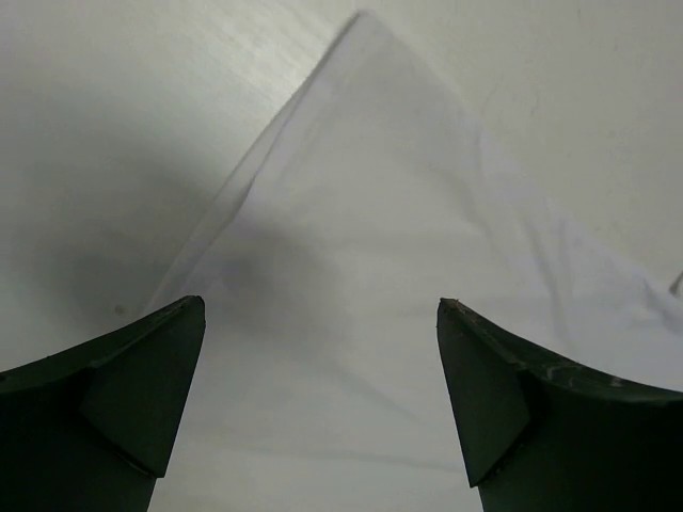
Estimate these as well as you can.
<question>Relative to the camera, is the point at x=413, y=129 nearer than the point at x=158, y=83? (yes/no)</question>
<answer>No</answer>
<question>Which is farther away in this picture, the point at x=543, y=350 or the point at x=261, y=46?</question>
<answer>The point at x=261, y=46</answer>
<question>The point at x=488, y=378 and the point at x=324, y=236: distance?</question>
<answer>16.1 cm</answer>
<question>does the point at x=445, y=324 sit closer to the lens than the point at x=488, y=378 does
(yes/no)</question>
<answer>No</answer>
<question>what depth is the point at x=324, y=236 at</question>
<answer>24.9 cm</answer>
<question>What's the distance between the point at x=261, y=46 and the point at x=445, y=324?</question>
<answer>16.2 cm</answer>
